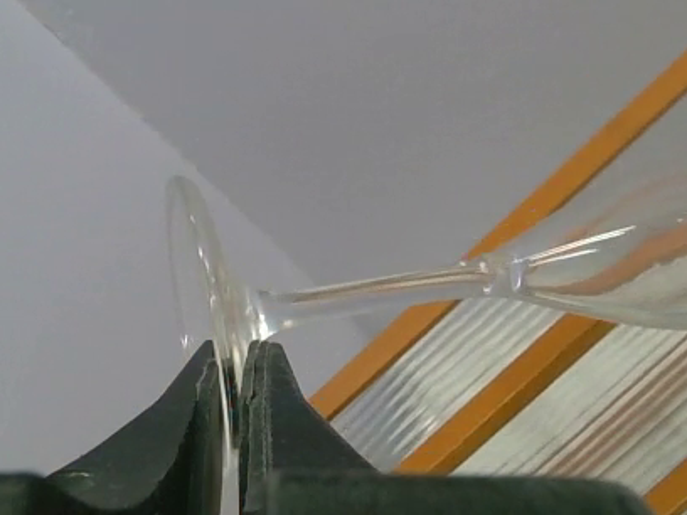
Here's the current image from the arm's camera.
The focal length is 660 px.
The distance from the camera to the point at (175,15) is 20.9 in.
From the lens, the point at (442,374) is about 17.6 in away.
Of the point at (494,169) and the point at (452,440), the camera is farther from the point at (494,169).
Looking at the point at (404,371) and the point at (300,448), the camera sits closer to the point at (300,448).
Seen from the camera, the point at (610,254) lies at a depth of 7.3 in.
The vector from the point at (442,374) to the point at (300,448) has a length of 14.7 in.
